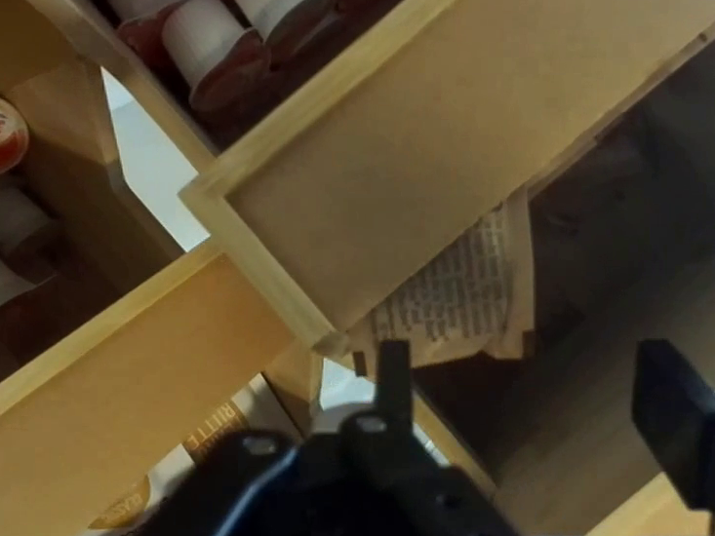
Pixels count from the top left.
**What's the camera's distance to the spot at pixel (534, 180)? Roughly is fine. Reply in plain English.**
Along the camera's viewing axis, the spot at pixel (534, 180) is 18 cm out.

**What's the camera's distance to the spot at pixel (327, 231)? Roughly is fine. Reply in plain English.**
Along the camera's viewing axis, the spot at pixel (327, 231) is 18 cm out.

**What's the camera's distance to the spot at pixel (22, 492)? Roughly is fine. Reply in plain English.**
Along the camera's viewing axis, the spot at pixel (22, 492) is 21 cm out.

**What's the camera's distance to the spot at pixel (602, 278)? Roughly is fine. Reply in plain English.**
Along the camera's viewing axis, the spot at pixel (602, 278) is 33 cm out.

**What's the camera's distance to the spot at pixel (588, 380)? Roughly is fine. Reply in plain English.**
Along the camera's viewing axis, the spot at pixel (588, 380) is 26 cm out.

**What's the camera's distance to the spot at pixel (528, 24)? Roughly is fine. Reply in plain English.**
Along the camera's viewing axis, the spot at pixel (528, 24) is 18 cm out.

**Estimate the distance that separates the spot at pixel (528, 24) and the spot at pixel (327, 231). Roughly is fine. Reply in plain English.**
The Euclidean distance from the spot at pixel (528, 24) to the spot at pixel (327, 231) measures 7 cm.

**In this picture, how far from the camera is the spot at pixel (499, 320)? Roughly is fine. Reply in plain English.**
The spot at pixel (499, 320) has a depth from the camera of 18 cm.

